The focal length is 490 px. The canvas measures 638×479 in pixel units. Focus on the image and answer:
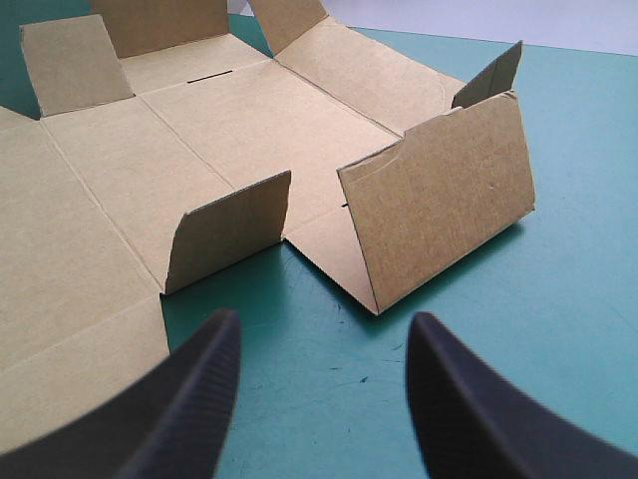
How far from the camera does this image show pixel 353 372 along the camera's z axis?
295 mm

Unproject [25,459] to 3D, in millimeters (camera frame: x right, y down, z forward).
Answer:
(-36, 30, 61)

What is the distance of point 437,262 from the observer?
0.34 m

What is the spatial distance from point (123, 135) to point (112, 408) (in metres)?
0.44

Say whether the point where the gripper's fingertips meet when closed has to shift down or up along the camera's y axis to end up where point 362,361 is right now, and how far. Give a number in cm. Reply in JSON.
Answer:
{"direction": "down", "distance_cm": 5.6}

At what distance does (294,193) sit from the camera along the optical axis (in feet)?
1.38

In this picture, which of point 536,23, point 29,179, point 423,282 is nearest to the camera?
point 423,282

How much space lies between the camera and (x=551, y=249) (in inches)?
15.09

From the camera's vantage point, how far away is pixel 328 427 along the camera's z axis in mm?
269

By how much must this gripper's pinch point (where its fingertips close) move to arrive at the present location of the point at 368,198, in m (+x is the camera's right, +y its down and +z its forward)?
(0.030, -0.043, 0.178)

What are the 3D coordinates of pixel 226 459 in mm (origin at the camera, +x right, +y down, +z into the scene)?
(-46, 124, 254)

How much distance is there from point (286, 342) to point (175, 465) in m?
0.24

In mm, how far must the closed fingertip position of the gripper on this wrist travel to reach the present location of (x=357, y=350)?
192

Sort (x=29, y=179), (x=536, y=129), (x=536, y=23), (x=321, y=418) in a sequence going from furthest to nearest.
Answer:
(x=536, y=23), (x=536, y=129), (x=29, y=179), (x=321, y=418)

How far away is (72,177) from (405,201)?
0.929 feet

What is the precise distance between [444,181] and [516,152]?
0.08 metres

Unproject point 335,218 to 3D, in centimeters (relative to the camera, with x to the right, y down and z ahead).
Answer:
(1.5, 0.1, 39.8)

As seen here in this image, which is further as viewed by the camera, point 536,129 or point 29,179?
point 536,129

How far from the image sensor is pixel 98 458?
0.203ft

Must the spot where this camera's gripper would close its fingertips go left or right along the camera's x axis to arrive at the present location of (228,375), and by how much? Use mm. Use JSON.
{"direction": "left", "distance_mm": 21}

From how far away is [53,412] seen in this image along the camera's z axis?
0.27 meters

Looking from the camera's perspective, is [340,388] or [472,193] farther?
[472,193]

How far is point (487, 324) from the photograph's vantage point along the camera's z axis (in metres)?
0.33

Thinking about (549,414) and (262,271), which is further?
(262,271)

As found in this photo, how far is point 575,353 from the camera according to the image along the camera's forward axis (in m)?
0.31

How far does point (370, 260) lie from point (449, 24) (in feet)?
1.83
